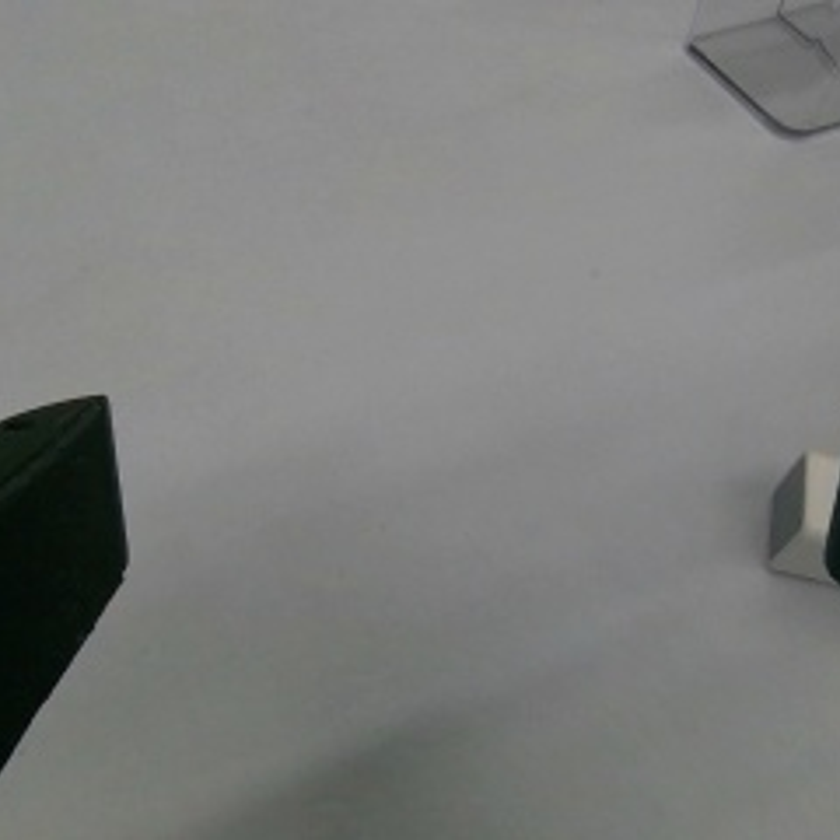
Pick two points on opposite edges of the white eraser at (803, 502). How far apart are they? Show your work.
Real size ≈ 2.6 cm
Edges: (799, 576), (807, 454)
Size in the image = sqrt((807 - 799)^2 + (576 - 454)^2) = 122 px
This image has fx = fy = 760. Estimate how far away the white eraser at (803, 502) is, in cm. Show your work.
Depth = focal length * real size / size in the image = 760 * 2.6 / 122 = 16.2 cm
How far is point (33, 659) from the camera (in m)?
0.074
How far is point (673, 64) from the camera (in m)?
0.263
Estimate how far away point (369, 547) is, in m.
0.163
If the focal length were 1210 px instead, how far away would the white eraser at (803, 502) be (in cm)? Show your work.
Depth = focal length * real size / size in the image = 1210 * 2.6 / 122 = 25.8 cm
